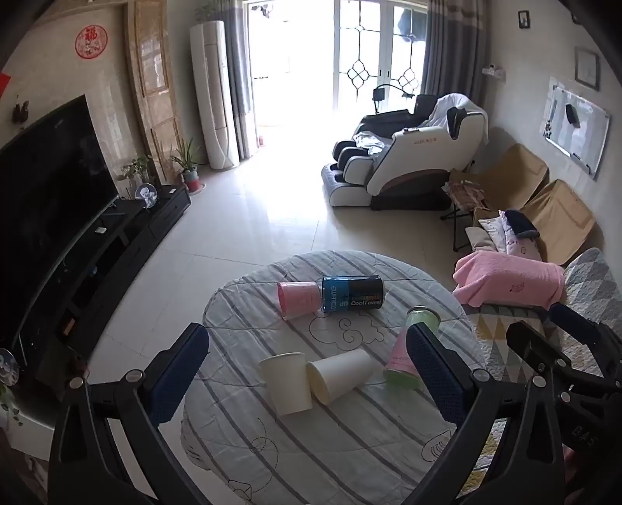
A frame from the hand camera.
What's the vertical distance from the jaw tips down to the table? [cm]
About 27.8 cm.
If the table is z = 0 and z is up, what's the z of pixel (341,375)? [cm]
About 5.9 cm.
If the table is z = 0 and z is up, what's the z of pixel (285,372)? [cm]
About 6.0 cm.
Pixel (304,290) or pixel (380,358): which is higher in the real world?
Pixel (304,290).
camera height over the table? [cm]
About 39.7 cm.
